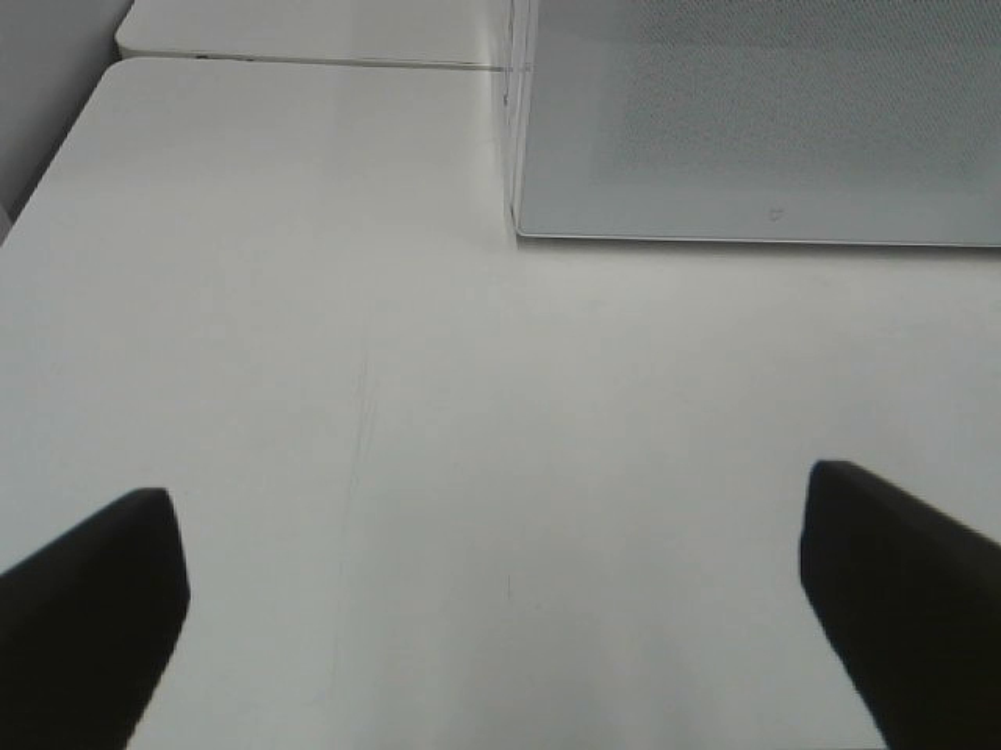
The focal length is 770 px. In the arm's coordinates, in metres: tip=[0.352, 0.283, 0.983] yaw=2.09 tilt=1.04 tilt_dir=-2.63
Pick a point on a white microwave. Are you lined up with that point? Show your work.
White microwave: pixel (770, 121)
Going straight down, the gripper lands: below the picture
Gap right in the picture ~ 0.166 m
Gap up in the picture ~ 0.339 m
Picture right, in the arm's axes = (cos(yaw), sin(yaw)) = (cos(2.09), sin(2.09)) = (-0.496, 0.868)
Picture up, in the arm's axes = (-sin(yaw), cos(yaw)) = (-0.868, -0.496)
Move = gap right * picture right + gap up * picture up = 0.166 * (-0.496, 0.868) + 0.339 * (-0.868, -0.496) = (-0.377, -0.024) m
New position = tip + move = (0.352, 0.283) + (-0.377, -0.024) = (-0.025, 0.259) m
Distance to move = sqrt((-0.377)**2 + (-0.024)**2) = 0.378 m
Lined up (within 0.02 m)? 0.378 >= 0.02, so no
